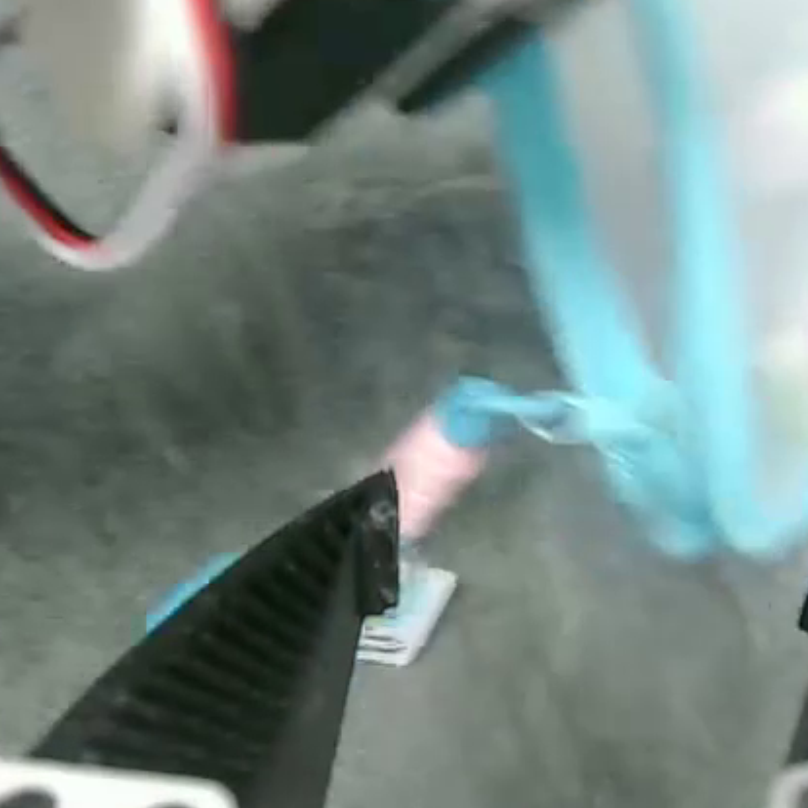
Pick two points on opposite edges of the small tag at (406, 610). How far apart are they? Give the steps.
Real span ≈ 2.6 cm
Edge pixels: (379, 662), (430, 567)
Span in pixels = √((430 - 379)² + (662 - 567)²) = 108 px
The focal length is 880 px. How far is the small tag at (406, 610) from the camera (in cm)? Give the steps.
Distance = focal length × real span / span in pixels = 880 × 2.6 / 108 = 21.2 cm
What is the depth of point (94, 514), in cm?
20.2
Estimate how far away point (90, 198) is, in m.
0.211
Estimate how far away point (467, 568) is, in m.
0.227
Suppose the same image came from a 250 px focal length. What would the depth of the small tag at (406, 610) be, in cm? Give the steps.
Distance = focal length × real span / span in pixels = 250 × 2.6 / 108 = 6.0 cm
